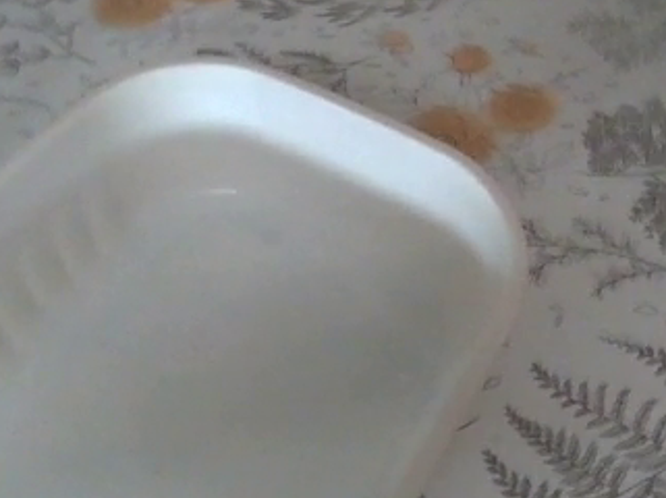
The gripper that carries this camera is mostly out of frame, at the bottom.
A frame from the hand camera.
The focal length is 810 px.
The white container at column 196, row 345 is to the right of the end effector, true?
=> No
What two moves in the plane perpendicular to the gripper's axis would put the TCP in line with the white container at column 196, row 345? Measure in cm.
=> It's 5.9 cm to the left and 10.2 cm down in the gripper's frame.
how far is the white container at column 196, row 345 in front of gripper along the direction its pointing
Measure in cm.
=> 17.0 cm along the approach axis.
